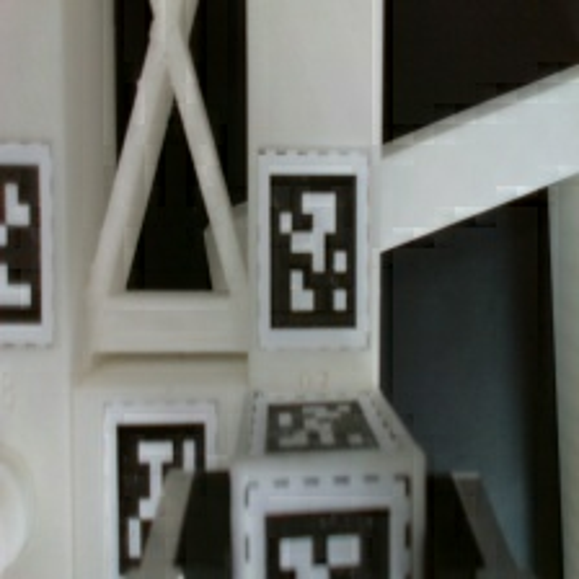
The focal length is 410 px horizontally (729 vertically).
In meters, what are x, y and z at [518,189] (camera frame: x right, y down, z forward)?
(0.088, -0.021, 0.161)

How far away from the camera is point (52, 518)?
0.116 m

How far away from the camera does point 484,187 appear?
160mm

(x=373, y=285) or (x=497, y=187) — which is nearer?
(x=373, y=285)

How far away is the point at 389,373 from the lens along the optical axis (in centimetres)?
19.8

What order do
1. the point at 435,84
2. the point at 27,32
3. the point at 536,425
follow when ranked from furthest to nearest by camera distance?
the point at 536,425 → the point at 435,84 → the point at 27,32

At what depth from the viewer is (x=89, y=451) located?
0.380ft

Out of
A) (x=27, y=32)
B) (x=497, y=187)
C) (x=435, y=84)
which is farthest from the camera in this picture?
(x=435, y=84)

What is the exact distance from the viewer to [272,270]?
0.377 feet

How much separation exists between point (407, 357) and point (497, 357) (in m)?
0.044

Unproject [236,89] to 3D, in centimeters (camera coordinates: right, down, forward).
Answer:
(-2.5, -4.8, 17.8)

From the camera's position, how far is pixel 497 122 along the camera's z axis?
0.157m

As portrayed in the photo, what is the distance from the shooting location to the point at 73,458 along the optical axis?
0.116m

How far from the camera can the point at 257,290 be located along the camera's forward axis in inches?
4.53

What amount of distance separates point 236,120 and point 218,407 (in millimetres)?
95

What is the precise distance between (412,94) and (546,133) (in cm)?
5.3

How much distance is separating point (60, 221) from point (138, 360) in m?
0.031

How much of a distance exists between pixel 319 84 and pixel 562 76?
0.363ft

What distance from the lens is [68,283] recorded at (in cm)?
11.4

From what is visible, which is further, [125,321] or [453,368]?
[453,368]

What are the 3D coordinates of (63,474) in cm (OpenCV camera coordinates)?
(-6.5, 3.0, 11.6)

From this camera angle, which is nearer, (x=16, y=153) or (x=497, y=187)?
(x=16, y=153)

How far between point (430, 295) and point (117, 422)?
0.460 feet
